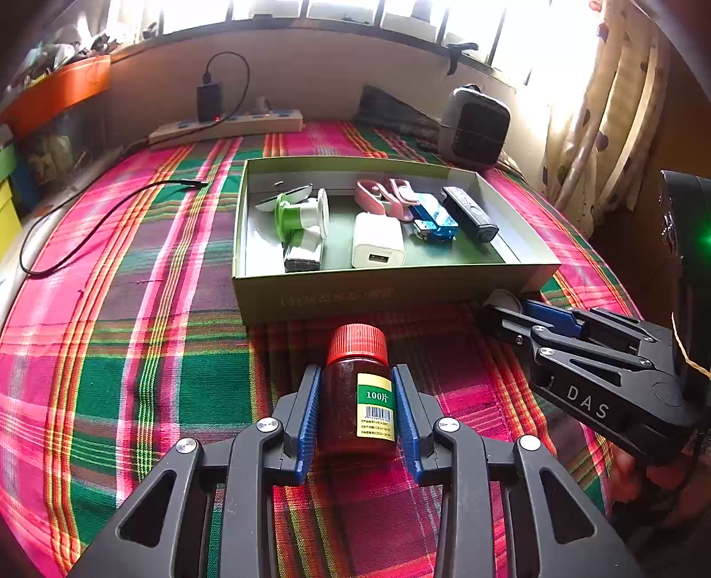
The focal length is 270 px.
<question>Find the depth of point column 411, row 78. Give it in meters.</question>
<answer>0.41 meters.</answer>
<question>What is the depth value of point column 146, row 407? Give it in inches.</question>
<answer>4 inches.</answer>
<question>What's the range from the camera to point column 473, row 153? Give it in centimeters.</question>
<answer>37 centimeters.</answer>
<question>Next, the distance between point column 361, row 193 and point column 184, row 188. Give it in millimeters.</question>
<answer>179 millimeters.</answer>
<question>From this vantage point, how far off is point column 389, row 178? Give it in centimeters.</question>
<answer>25 centimeters.</answer>
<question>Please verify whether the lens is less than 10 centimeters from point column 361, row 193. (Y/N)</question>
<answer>N.</answer>
